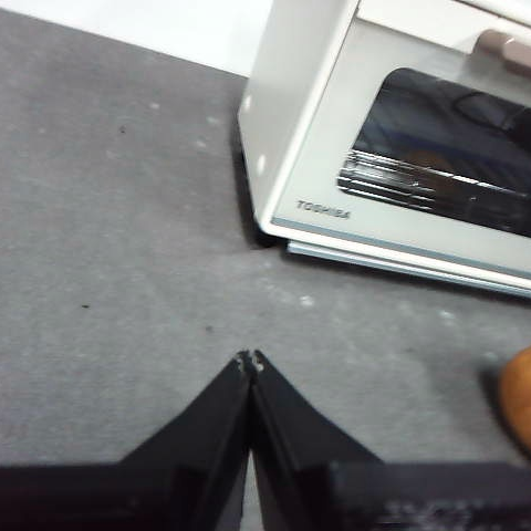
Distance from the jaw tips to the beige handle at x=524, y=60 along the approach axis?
roughly 18.7 centimetres
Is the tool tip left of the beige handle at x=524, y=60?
yes
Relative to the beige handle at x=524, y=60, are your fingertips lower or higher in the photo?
lower
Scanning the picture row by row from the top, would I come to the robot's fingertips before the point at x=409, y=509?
yes
